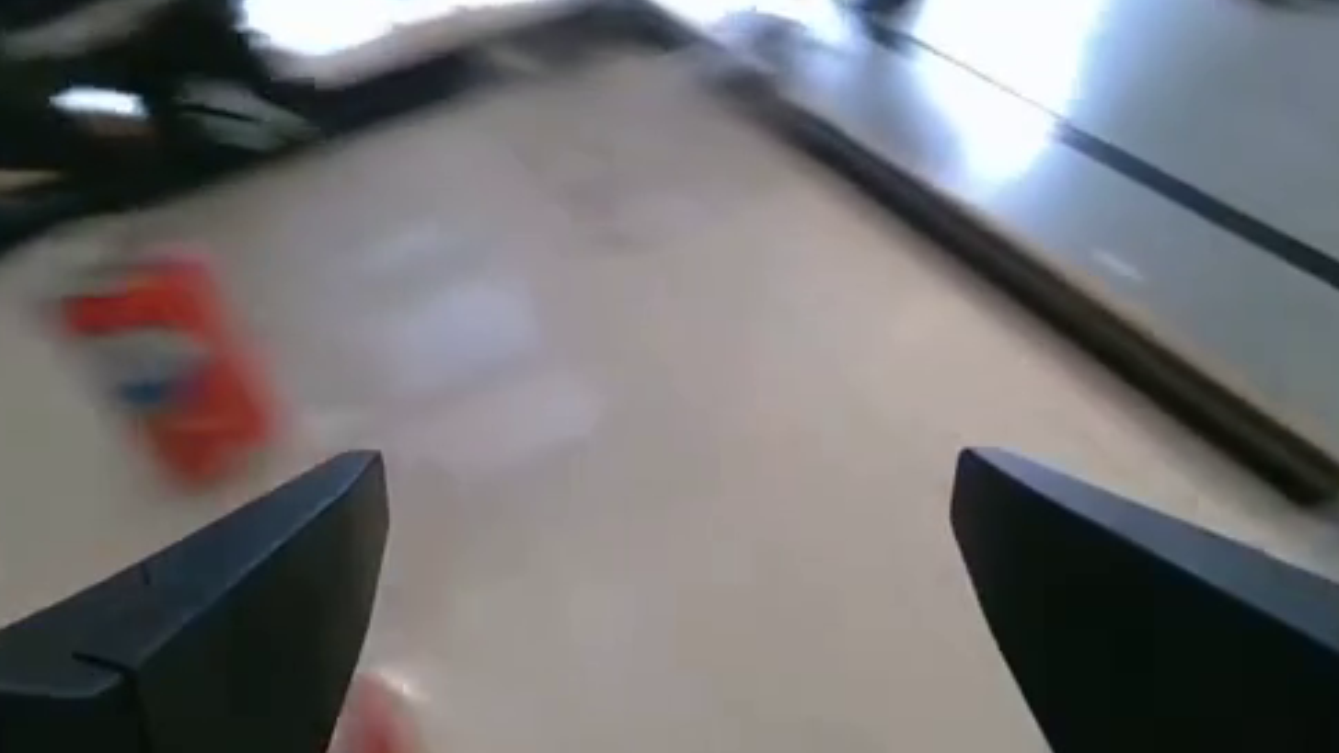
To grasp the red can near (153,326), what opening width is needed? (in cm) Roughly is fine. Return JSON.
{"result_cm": 6}

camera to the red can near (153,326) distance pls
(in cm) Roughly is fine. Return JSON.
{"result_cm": 36}

